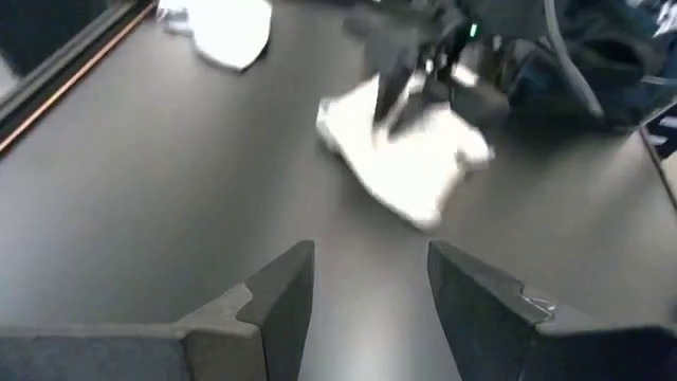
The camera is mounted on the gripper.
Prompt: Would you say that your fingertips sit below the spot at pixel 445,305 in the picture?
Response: No

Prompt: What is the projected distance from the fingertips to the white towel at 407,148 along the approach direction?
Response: 10.5 in

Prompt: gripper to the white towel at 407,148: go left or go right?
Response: Right

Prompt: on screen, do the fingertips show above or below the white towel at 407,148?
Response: Below

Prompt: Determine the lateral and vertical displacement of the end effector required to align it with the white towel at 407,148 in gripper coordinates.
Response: Right 2.4 in, down 1.0 in

